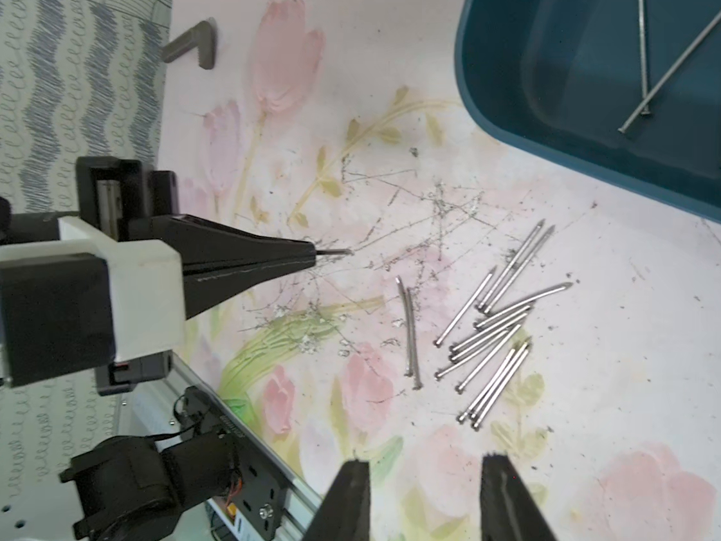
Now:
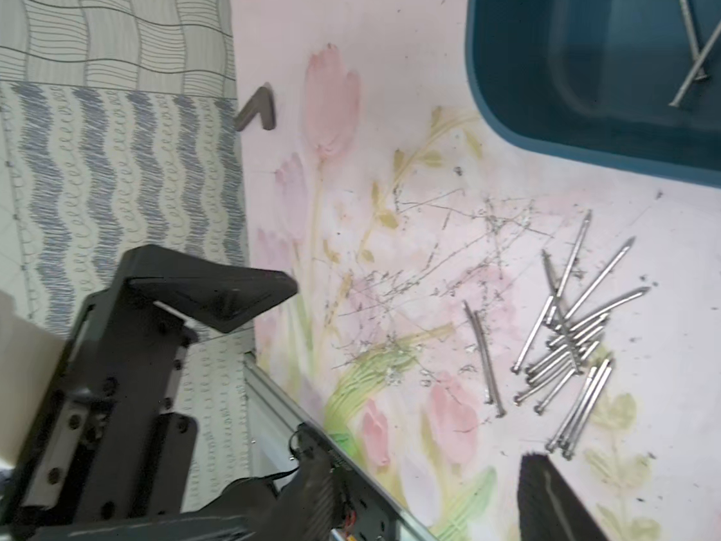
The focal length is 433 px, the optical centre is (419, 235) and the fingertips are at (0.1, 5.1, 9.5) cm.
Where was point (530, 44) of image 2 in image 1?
[508, 49]
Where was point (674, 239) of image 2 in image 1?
[599, 245]
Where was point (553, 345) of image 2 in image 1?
[479, 326]
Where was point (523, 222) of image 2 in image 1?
[469, 210]
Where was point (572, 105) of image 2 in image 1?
[536, 113]
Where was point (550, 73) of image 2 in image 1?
[521, 80]
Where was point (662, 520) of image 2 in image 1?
[550, 485]
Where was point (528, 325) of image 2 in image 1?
[458, 305]
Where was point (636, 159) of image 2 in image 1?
[595, 167]
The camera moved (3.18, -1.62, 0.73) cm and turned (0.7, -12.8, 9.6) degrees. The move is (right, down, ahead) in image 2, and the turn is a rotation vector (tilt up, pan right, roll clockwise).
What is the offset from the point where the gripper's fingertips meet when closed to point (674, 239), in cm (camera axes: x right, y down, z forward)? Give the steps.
In image 1: (599, 245)
Lens distortion: small
With the camera's turn undone = (599, 245) rotated by (-0.7, 12.8, -9.6) degrees = (725, 209)
Disparity in x = 725 − 674 = 51 px
Pixels from centre = 725 − 419 = 306 px
Depth = (focal length × move right − pixels from centre × move ahead) / disparity = (433 × 3.18 − 306 × 0.73) / 51 = (1376.94 − 223.38) / 51 = 1153.56 / 51 = 22.6 cm
Right of the camera = (x − centre x) × depth / focal length = (674 − 419) × 22.6 / 433 = 13.3 cm
Down from the camera = (y − centre y) × depth / focal length = (239 − 235) × 22.6 / 433 = 0.2 cm
From the fingertips = (right, down, depth) − fingertips = (13.3, 0.2, 22.6) − (0.1, 5.1, 9.5) = (13.2, -4.9, 13.1) cm
Is that point where the fingertips would close? no
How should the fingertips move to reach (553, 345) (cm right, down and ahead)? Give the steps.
In image 1: (479, 326)
Lens distortion: small
With the camera's turn undone = (479, 326) rotated by (-0.7, 12.8, -9.6) degrees = (599, 317)
Disparity in x = 599 − 553 = 46 px
Pixels from centre = 599 − 419 = 180 px
Depth = (focal length × move right − pixels from centre × move ahead) / disparity = (433 × 3.18 − 180 × 0.73) / 46 = (1376.94 − 131.4) / 46 = 1245.54 / 46 = 27.1 cm
Right of the camera ≈ 8.4 cm
Down from the camera ≈ 6.4 cm
From the fingertips = (right, down, depth) − fingertips = (8.4, 6.4, 27.1) − (0.1, 5.1, 9.5) = (8.3, 1.3, 17.6) cm
Is that point where the fingertips would close? no
